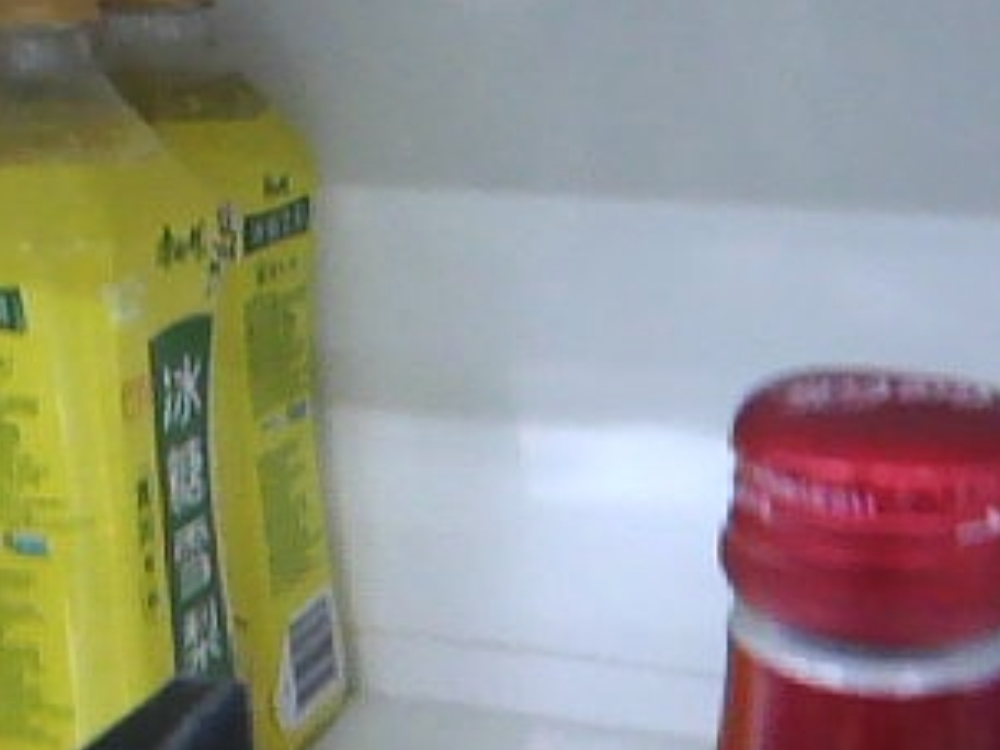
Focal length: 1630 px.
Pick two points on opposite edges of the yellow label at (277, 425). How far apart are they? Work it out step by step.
Real size ~ 16.9 cm
Edges: (231, 120), (322, 721)
Size in pixels = sqrt((322 - 231)**2 + (721 - 120)**2) = 608 px
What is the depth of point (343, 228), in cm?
44.7
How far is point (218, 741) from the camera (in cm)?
10.8
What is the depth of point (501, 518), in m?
0.46
